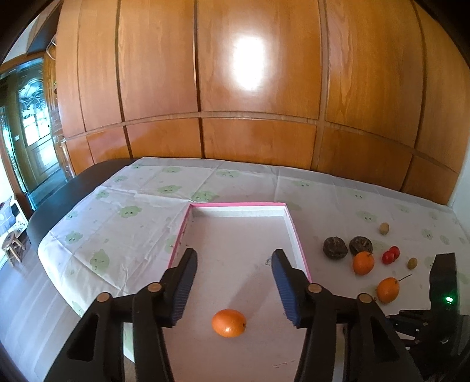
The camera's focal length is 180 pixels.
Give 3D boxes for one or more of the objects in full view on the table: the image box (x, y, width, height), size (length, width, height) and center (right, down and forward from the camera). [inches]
dark brown round object: [323, 237, 25, 23], [1.7, 1.3, 0.7], [6.6, 3.7, 10.1] in

